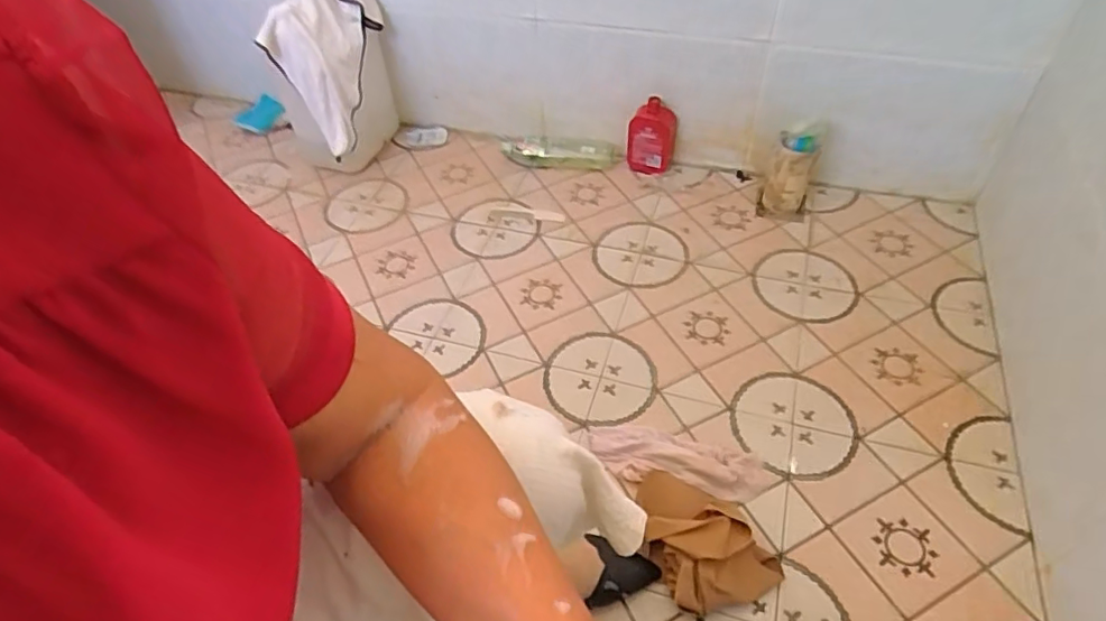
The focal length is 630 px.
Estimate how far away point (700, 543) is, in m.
0.76
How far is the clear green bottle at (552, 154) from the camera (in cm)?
133.9
